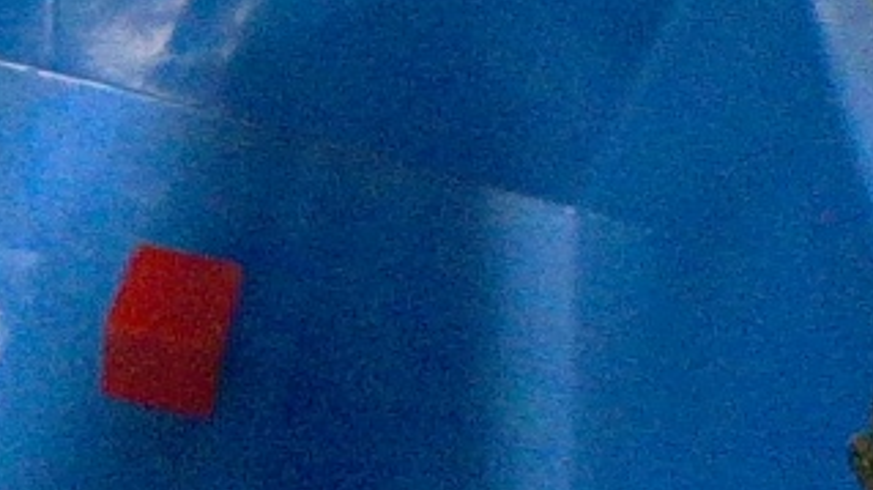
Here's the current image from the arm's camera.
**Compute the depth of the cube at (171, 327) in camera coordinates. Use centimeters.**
32.8

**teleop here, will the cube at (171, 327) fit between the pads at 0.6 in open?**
No

